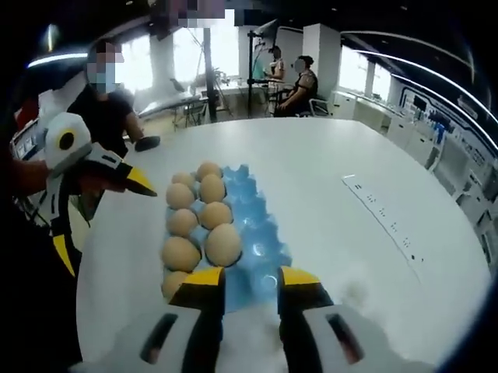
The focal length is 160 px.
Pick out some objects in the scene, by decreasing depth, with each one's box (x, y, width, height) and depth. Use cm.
white cabinet: [333, 92, 23, 28]; 241.2 cm
black office chair: [296, 96, 36, 21]; 177.6 cm
black computer mouse: [135, 136, 25, 16]; 45.8 cm
brown egg: [196, 162, 26, 19]; 26.7 cm
brown egg: [171, 173, 24, 17]; 25.5 cm
brown egg: [200, 174, 26, 30]; 23.4 cm
brown egg: [166, 183, 29, 27]; 21.8 cm
brown egg: [199, 202, 34, 28]; 19.1 cm
brown egg: [167, 208, 31, 29]; 18.4 cm
brown egg: [205, 224, 37, 43]; 16.3 cm
blue egg tray: [189, 165, 103, 147]; 15.7 cm
brown egg: [161, 237, 40, 35]; 15.3 cm
brown egg: [161, 271, 27, 29]; 12.7 cm

